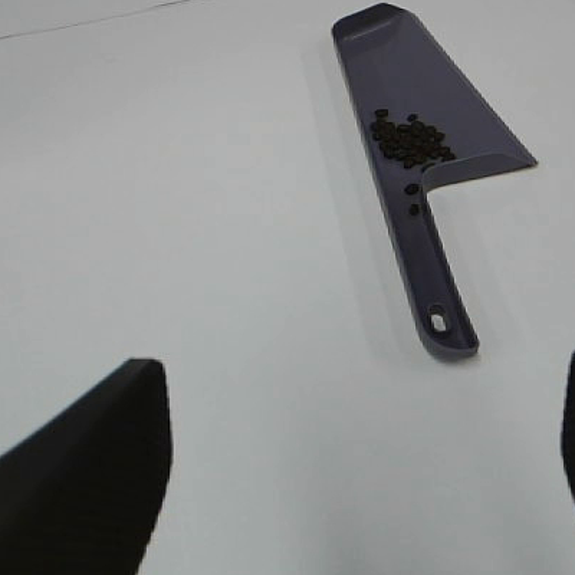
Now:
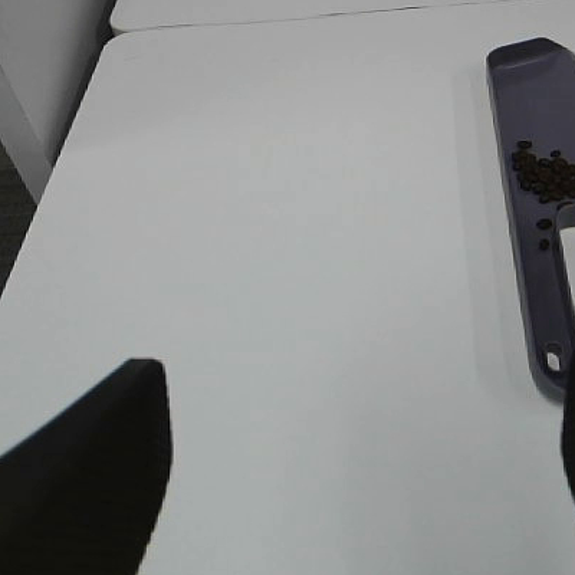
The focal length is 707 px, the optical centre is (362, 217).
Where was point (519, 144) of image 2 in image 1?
[377, 113]
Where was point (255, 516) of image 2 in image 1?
[163, 544]
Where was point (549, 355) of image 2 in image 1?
[434, 317]
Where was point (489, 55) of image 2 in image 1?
[334, 27]
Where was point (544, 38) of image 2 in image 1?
[384, 3]
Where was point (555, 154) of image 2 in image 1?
[412, 118]
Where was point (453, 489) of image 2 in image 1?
[360, 469]
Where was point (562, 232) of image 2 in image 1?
[429, 194]
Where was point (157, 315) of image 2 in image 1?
[23, 356]
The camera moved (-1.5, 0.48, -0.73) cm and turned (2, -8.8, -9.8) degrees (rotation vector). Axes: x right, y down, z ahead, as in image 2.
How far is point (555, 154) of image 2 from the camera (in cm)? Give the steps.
In image 1: (412, 118)
Lens distortion: small
Without the rotation = (412, 118) rotated by (-2, 8.8, 9.8) degrees = (537, 160)
Disparity in x = 537 − 555 = -18 px
Pixels from centre = 537 − 362 = 175 px
Depth = (focal length × move right − pixels from centre × move ahead) ÷ disparity = (707 × (-1.5) − 175 × (-0.73)) ÷ (-18) = (-1060.5 − (-127.75)) ÷ (-18) = -932.75 ÷ (-18) = 51.8 cm
